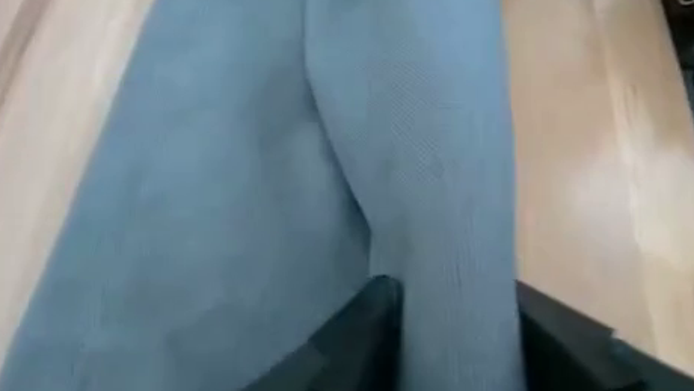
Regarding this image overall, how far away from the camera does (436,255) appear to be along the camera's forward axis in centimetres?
9.3

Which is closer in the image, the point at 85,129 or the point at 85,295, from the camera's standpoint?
the point at 85,295

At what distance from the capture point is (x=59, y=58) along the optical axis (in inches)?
5.45

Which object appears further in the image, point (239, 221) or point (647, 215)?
point (647, 215)

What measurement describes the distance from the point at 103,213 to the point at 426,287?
7.8 cm

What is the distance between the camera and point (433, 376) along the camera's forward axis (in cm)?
8.3

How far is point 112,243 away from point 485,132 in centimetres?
8.9

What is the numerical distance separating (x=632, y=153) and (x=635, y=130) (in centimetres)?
1.2

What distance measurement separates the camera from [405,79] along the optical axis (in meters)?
0.119

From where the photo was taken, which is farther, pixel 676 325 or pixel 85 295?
pixel 676 325

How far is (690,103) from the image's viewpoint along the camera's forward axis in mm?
205

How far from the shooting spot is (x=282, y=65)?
147 mm

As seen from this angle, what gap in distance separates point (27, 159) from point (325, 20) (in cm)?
8.5

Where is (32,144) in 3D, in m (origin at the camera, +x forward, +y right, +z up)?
(0.128, -0.077, 0.012)

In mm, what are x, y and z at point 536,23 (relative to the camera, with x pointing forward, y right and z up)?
(197, 78, 71)

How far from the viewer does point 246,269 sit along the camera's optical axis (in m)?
0.120

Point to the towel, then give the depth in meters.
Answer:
(414, 198), 0.104 meters

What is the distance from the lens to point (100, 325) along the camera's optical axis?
109 millimetres
